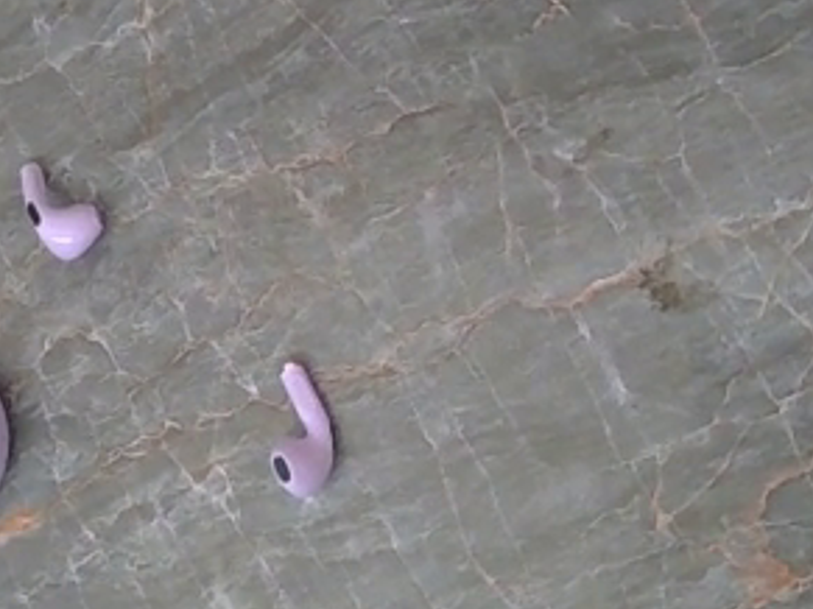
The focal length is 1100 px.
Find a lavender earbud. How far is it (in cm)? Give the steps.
Location: (68, 227)
Opposite edges: (24, 193), (93, 245)
Size in pixels = √((93 - 24)² + (245 - 193)²) = 86 px
Actual size ≈ 2.4 cm
Depth = focal length × actual size / size in pixels = 1100 × 2.4 / 86 = 30.7 cm
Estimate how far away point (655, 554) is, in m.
0.238
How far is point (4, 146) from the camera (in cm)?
31.3
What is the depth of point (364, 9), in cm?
27.0
